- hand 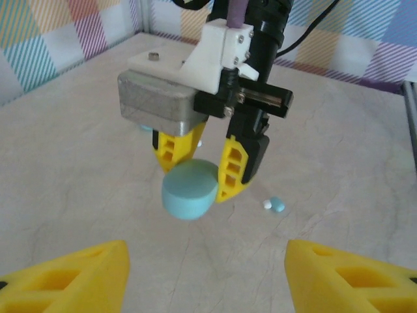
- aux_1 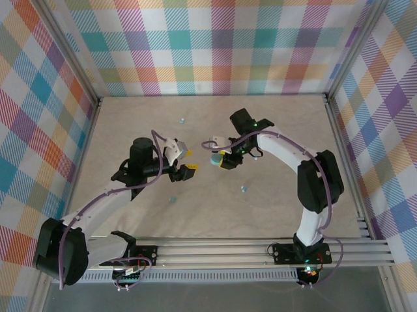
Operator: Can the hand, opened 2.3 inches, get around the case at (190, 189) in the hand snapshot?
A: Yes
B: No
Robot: A
